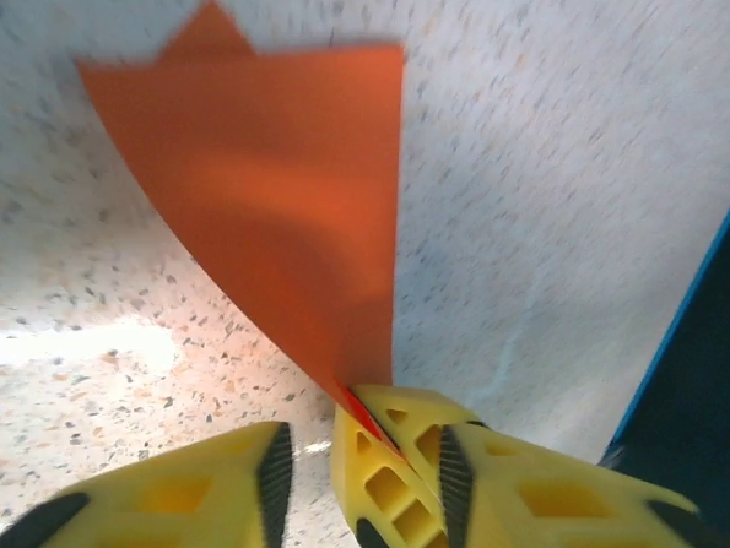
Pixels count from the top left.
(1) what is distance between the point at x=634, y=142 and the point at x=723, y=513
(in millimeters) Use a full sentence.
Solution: The straight-line distance between the point at x=634, y=142 and the point at x=723, y=513 is 539mm.
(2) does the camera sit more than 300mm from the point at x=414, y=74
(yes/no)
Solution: No
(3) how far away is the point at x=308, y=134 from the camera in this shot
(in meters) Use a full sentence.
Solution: The point at x=308, y=134 is at a depth of 0.132m.
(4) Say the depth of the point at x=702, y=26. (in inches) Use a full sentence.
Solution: The distance from the camera to the point at x=702, y=26 is 11.1in.
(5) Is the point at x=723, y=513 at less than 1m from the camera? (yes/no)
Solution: Yes
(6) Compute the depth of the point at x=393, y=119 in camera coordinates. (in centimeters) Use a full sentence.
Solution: The point at x=393, y=119 lies at roughly 15.0cm from the camera.
